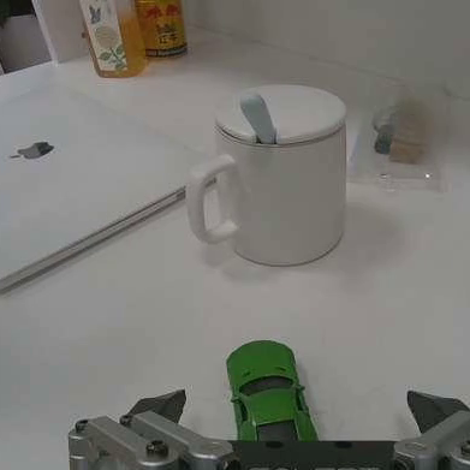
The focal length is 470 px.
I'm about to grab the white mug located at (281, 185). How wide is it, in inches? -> I'd put it at 4 inches.
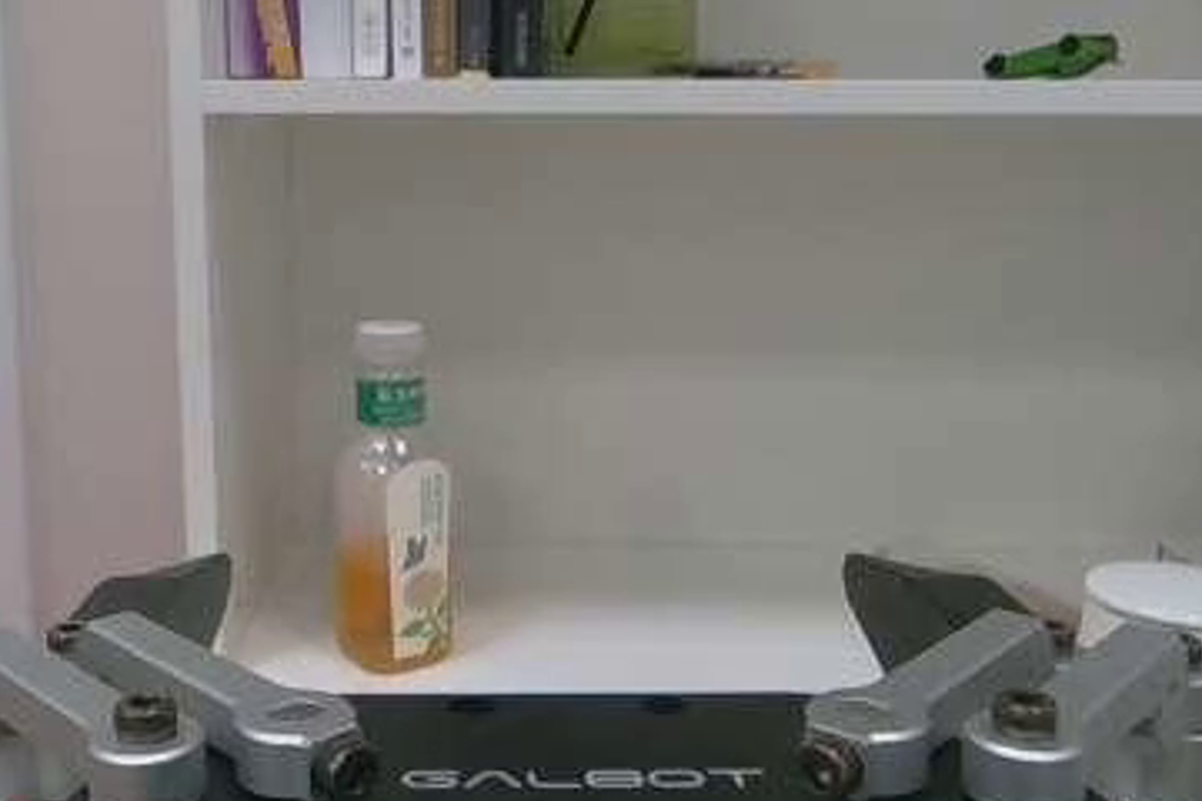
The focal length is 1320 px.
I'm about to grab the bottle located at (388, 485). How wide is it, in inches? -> I'd put it at 3 inches.
